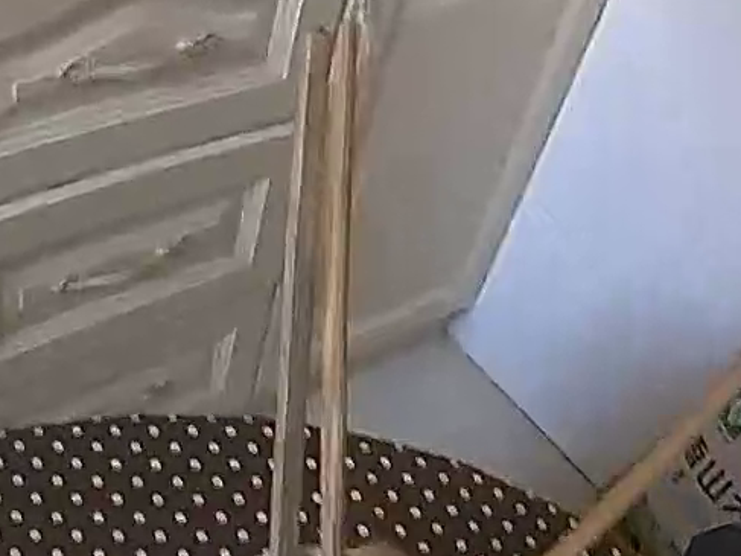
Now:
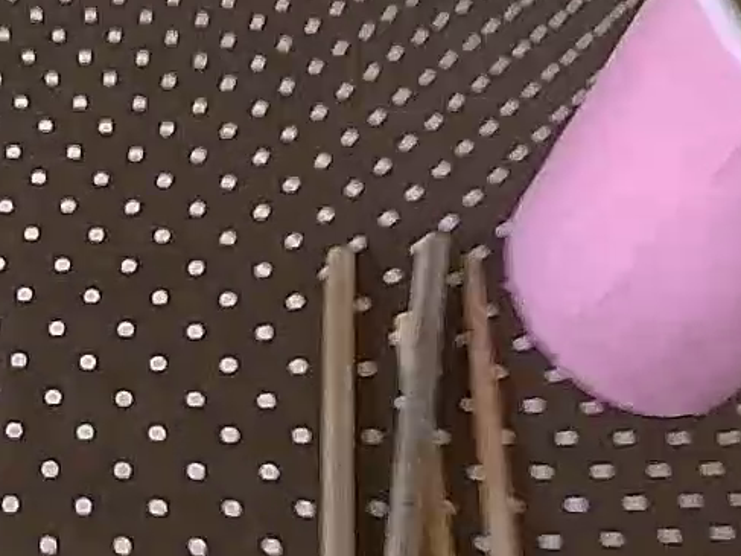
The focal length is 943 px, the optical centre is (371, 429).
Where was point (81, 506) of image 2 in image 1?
out of view
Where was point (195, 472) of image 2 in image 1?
out of view
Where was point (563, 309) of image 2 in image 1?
out of view
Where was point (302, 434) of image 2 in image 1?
out of view
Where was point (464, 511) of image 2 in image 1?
out of view
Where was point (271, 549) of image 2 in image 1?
out of view
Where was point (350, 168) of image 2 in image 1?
out of view
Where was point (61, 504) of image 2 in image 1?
out of view
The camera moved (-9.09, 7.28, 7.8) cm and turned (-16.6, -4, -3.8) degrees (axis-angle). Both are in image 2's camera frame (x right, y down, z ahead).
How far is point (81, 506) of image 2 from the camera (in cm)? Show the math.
In image 1: out of view, so can't triangulate
Estimated depth ≈ 19.7 cm
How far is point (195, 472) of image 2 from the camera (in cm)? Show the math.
In image 1: out of view, so can't triangulate
Estimated depth ≈ 20.5 cm
